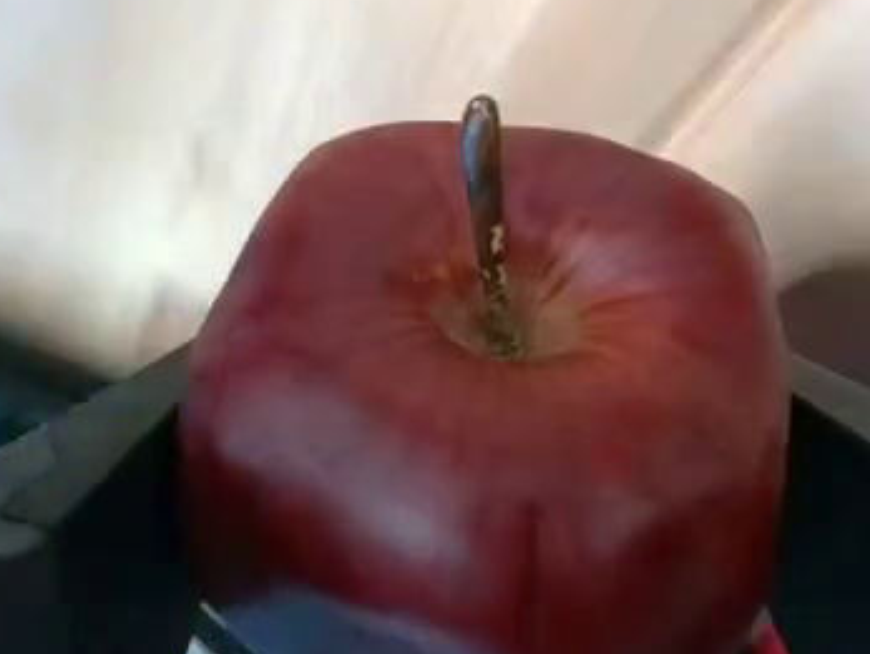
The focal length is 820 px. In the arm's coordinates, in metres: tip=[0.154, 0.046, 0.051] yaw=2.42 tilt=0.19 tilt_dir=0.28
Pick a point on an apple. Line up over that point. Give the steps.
Apple: pixel (484, 386)
Going straight down, the gripper lands at: (480, 148)
Error right in the picture: about 0.002 m
Error up in the picture: about 0.018 m (measured in the arm's xy plane; from this camera angle, the point appears below the landing spot)
Picture right, in the arm's axes = (cos(yaw), sin(yaw)) = (cos(2.42), sin(2.42)) = (-0.751, 0.661)
Picture up, in the arm's axes = (-sin(yaw), cos(yaw)) = (-0.661, -0.751)
Move = error right * picture right + error up * picture up = 0.002 * (-0.751, 0.661) + 0.018 * (-0.661, -0.751) = (-0.013, -0.012) m
Goal = tip + move = (0.154, 0.046) + (-0.013, -0.012) = (0.141, 0.034) m
Distance to move = sqrt((-0.013)^2 + (-0.012)^2) = 0.018 m
Already lined up (within 0.02 m)? 0.018 < 0.02, so yes
